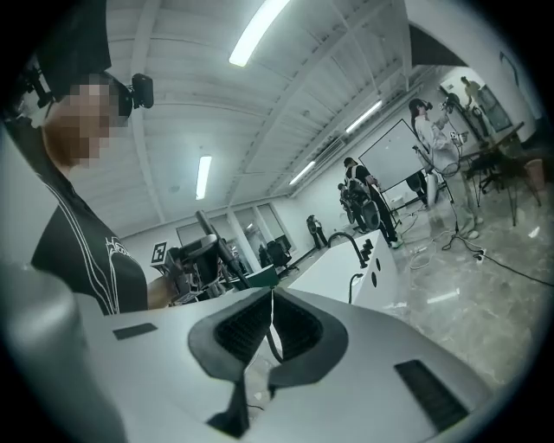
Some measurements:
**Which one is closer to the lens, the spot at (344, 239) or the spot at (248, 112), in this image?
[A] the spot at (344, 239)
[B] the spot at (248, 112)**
[B]

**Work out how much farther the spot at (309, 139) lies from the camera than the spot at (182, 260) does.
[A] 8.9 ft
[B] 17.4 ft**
[A]

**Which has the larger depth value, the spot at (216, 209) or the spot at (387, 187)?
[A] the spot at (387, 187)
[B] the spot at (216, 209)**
[B]

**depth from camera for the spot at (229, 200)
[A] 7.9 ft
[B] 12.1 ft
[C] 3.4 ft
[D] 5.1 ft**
[B]

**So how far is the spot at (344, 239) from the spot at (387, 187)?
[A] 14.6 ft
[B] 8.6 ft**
[B]

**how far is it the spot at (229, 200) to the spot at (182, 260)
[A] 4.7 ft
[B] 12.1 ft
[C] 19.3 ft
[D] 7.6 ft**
[B]

